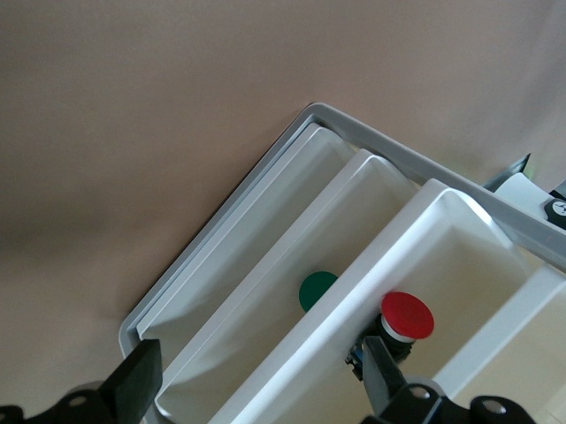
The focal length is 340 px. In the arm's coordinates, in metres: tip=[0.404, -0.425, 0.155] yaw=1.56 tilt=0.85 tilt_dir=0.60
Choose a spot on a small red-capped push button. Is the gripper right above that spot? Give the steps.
Small red-capped push button: pixel (405, 314)
Going straight down, the gripper lands at: (155, 177)
Offset right in the image ≈ 0.107 m
Offset up in the image ≈ -0.060 m
Image right, in the arm's axes = (cos(yaw), sin(yaw)) = (cos(1.56), sin(1.56)) = (0.011, 1.000)
Image up, in the arm's axes = (-sin(yaw), cos(yaw)) = (-1.000, 0.011)
Move = offset right * image right + offset up * image up = 0.107 * (0.011, 1.000) + (-0.060) * (-1.000, 0.011) = (0.061, 0.106) m
New position = tip + move = (0.404, -0.425) + (0.061, 0.106) = (0.465, -0.319) m
Length of the move = sqrt(0.061^2 + 0.106^2) = 0.122 m
Lined up (within 0.02 m)? 0.122 >= 0.02, so no
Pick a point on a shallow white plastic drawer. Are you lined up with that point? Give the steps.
Shallow white plastic drawer: pixel (319, 154)
Going straight down, the gripper lands at: (155, 177)
Offset right in the image ≈ 0.131 m
Offset up in the image ≈ -0.009 m (as if seen from straight overhead; perspective puts the point's pixel above the landing spot)
Image right, in the arm's axes = (cos(yaw), sin(yaw)) = (cos(1.56), sin(1.56)) = (0.011, 1.000)
Image up, in the arm's axes = (-sin(yaw), cos(yaw)) = (-1.000, 0.011)
Move = offset right * image right + offset up * image up = 0.131 * (0.011, 1.000) + (-0.009) * (-1.000, 0.011) = (0.010, 0.131) m
New position = tip + move = (0.404, -0.425) + (0.010, 0.131) = (0.414, -0.294) m
Length of the move = sqrt(0.010^2 + 0.131^2) = 0.131 m
Lined up (within 0.02 m)? 0.131 >= 0.02, so no
